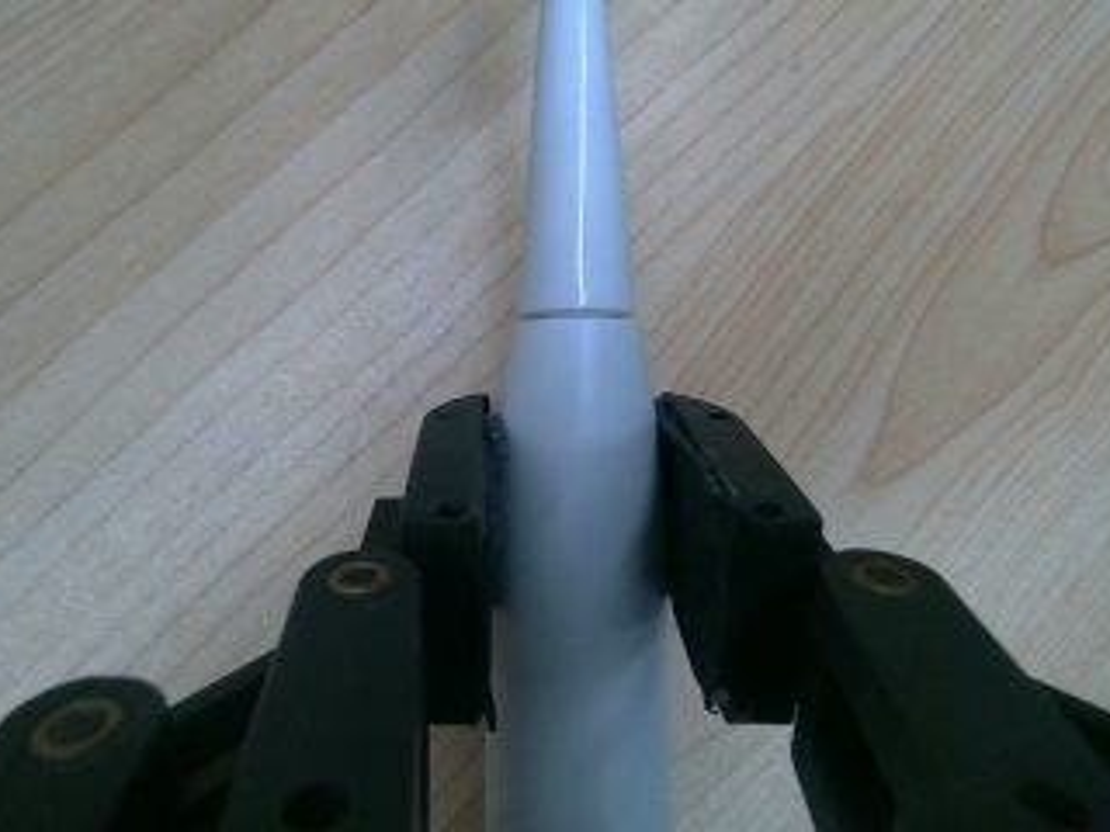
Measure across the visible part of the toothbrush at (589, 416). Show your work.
Actual size ≈ 1.9 cm
Opposite edges: (504, 416), (653, 416)
Size in the image = 653 − 504 = 149 px
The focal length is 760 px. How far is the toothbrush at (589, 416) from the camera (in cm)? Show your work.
Distance = focal length × actual size / size in the image = 760 × 1.9 / 149 = 9.7 cm
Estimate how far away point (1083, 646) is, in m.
0.136
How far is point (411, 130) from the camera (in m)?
0.128
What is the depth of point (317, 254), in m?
0.125
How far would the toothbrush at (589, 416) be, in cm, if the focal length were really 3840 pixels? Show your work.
Distance = focal length × actual size / size in the image = 3840 × 1.9 / 149 = 49.0 cm
